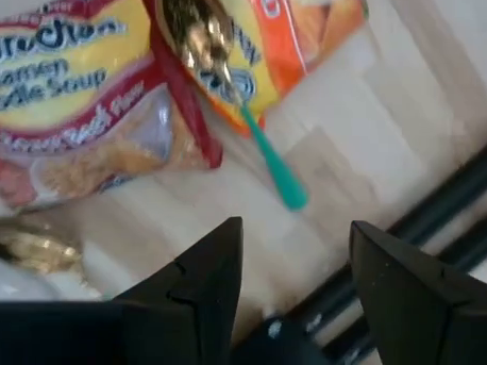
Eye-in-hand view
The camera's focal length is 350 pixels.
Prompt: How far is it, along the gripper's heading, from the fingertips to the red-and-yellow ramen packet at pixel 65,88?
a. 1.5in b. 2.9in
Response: b

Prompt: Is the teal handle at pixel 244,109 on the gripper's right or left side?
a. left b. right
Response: a

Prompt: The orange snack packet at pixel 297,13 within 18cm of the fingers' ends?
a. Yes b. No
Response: a

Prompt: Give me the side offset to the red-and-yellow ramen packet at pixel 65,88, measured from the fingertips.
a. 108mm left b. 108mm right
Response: a

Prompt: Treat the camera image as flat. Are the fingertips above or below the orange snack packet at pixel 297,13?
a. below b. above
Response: a

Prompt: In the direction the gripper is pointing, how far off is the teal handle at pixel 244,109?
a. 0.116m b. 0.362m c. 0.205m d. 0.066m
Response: a

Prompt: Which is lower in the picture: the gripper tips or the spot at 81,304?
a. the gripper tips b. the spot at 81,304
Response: b

